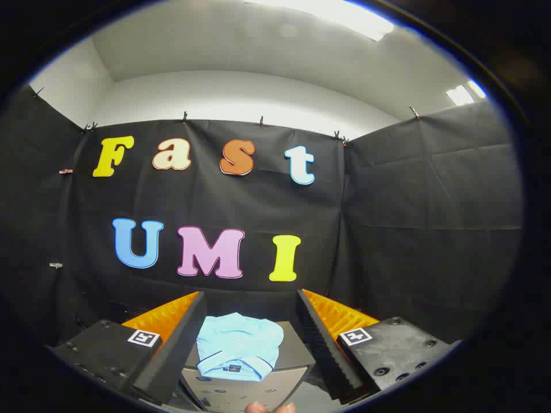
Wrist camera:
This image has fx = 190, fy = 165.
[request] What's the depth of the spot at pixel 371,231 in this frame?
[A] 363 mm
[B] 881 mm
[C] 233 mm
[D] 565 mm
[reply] [B]
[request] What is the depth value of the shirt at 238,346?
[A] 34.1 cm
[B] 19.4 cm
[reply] [A]
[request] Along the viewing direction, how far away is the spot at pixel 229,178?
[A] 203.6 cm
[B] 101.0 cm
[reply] [B]
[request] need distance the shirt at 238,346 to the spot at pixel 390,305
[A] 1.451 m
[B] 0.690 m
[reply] [B]
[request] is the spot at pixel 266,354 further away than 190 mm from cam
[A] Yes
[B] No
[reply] [A]
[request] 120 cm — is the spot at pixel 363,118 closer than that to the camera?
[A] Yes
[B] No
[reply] [B]
